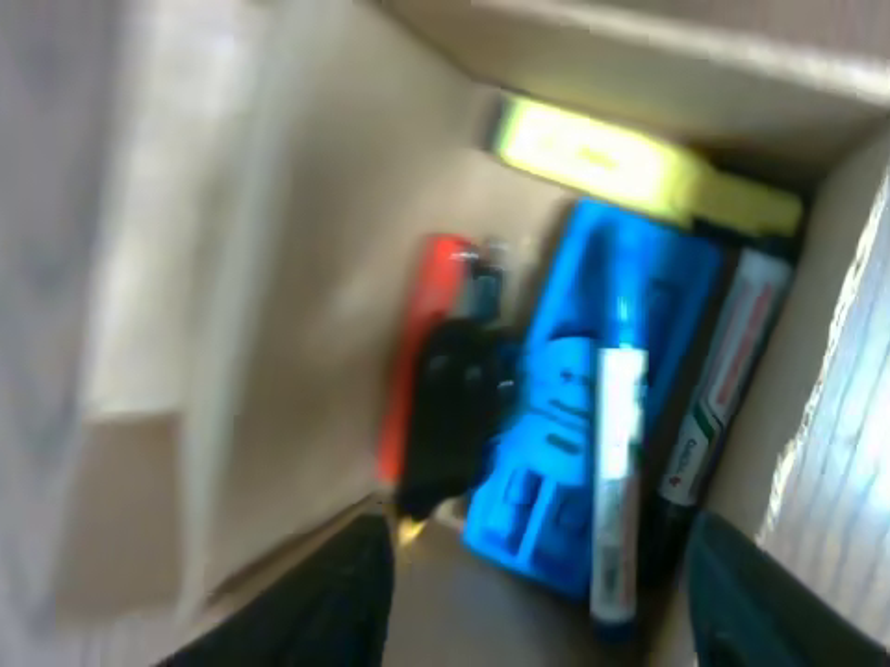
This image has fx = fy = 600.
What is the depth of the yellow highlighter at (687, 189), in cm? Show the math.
Physical size: about 11.2 cm
Edges: (500, 123), (797, 228)
Size in the image = sqrt((797 - 500)^2 + (228 - 123)^2) = 315 px
Distance from the camera = focal length * physical size / size in the image = 600 * 11.2 / 315 = 21.3 cm
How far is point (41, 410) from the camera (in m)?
0.337
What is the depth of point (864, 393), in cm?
21.3
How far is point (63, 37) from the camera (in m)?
0.306
